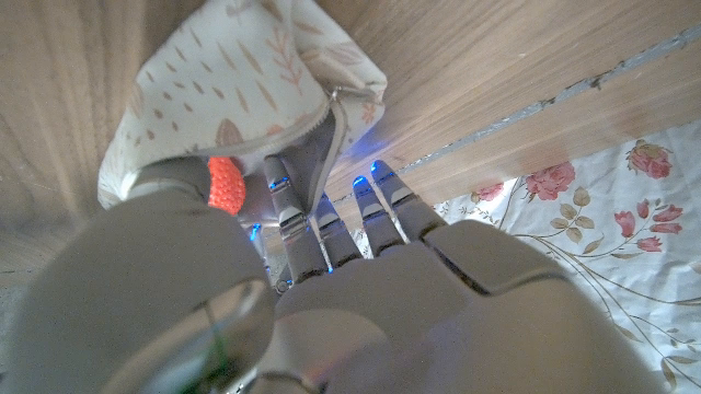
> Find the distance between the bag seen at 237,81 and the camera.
7.2 cm
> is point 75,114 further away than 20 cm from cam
No
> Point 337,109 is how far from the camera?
9.3 cm
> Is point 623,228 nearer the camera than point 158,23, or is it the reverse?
Point 158,23
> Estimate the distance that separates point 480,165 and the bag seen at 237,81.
30.2 cm
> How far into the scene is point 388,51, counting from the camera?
10.7 cm
